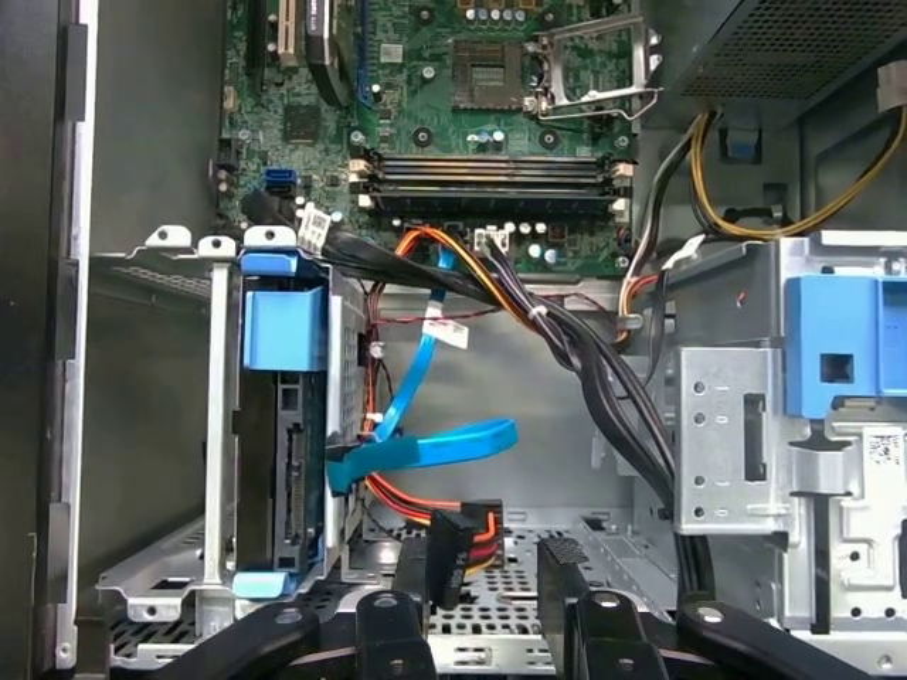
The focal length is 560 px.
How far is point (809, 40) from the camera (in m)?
0.251
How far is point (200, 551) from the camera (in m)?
0.224
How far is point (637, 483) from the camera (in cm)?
32.4
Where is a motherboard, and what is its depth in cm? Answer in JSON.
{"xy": [430, 138], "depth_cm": 33.1}
